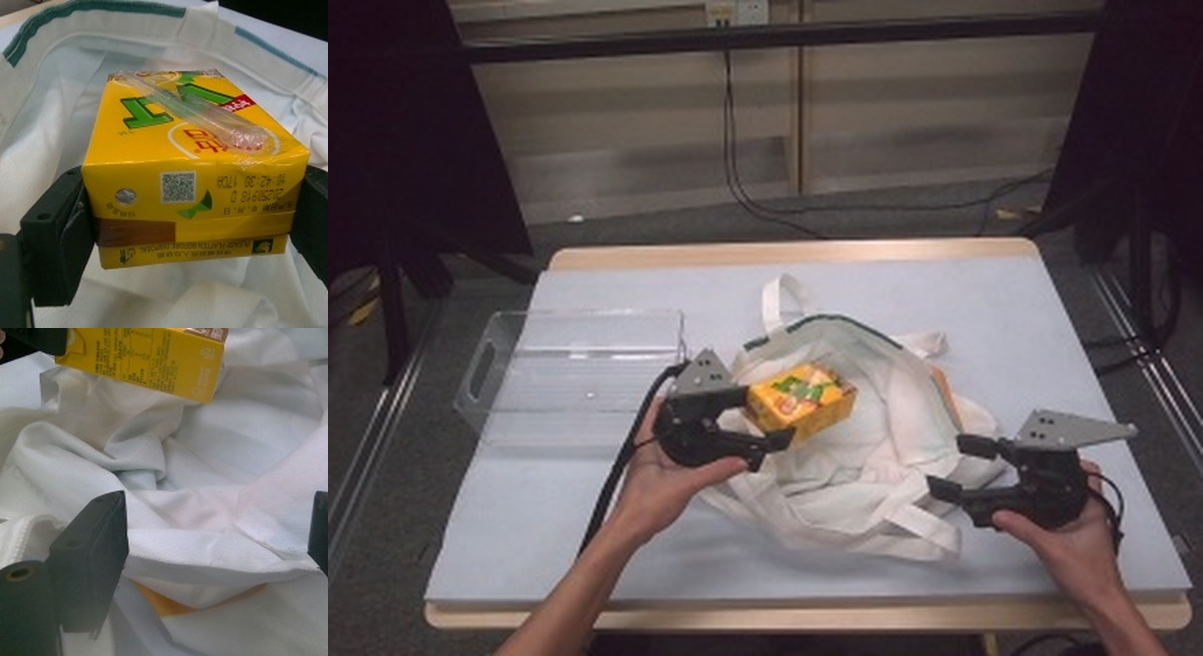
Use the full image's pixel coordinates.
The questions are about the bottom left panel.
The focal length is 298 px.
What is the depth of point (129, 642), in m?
0.16
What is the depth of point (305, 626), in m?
0.14
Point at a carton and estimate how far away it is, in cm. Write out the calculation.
Pixel: (149, 356)
Opposite edges: (63, 365), (219, 365)
Size in pixels = 219 - 63 = 156 px
Actual size: about 10.1 cm
Distance = focal length * actual size / size in pixels = 298 * 10.1 / 156 = 19.3 cm
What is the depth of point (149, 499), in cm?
17.9
